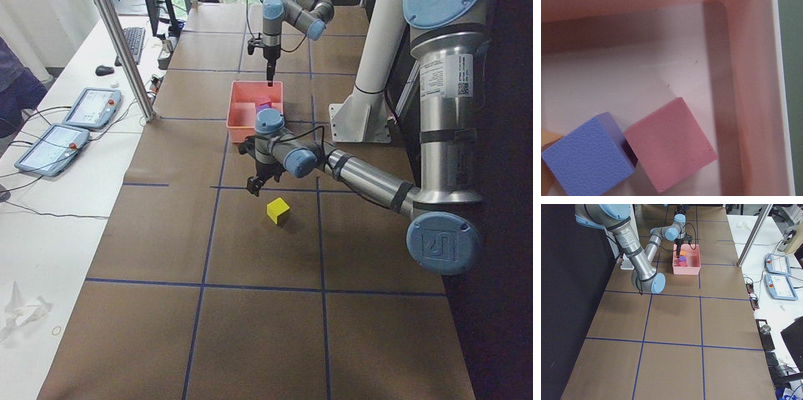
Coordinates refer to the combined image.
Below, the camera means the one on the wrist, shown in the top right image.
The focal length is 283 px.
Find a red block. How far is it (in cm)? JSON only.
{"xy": [671, 145], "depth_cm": 25.2}
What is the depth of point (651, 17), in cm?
30.9
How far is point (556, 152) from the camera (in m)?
0.26
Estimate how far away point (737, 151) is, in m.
0.31
